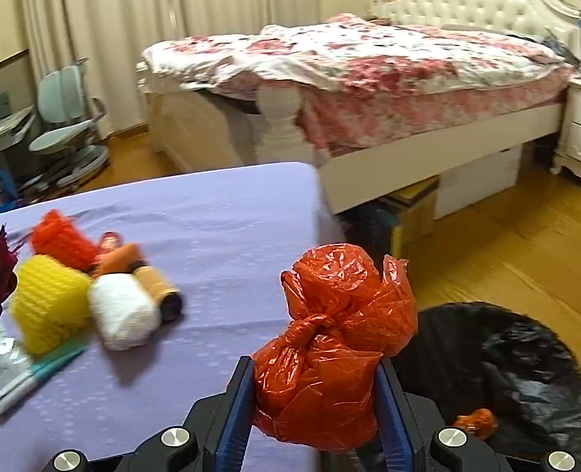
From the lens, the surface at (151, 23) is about 95 inches away.
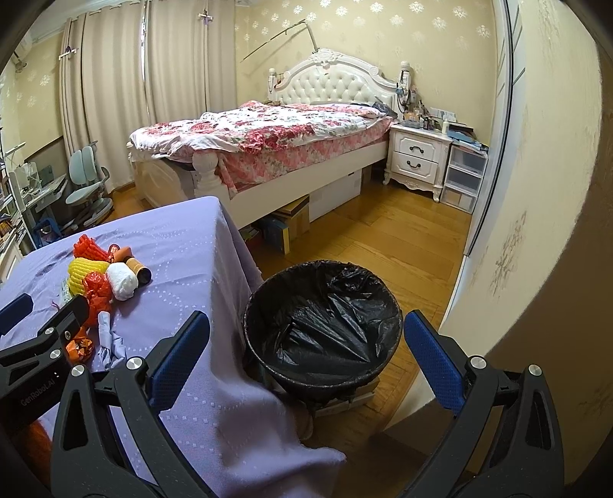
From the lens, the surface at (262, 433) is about 8 inches away.
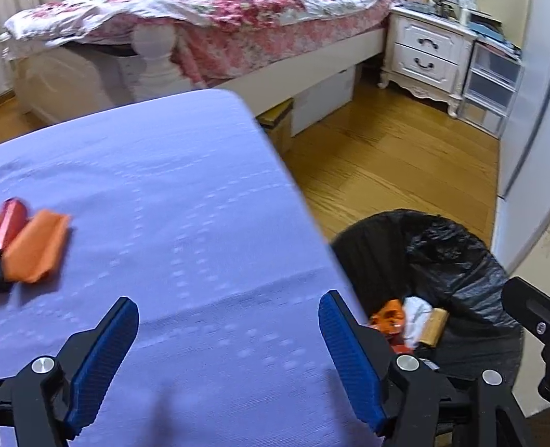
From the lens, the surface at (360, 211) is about 42 inches away.
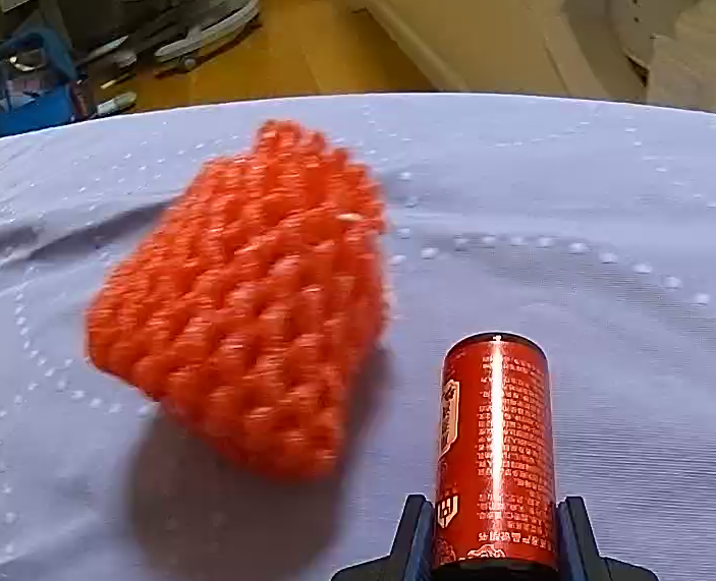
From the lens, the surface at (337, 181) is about 5 inches away.
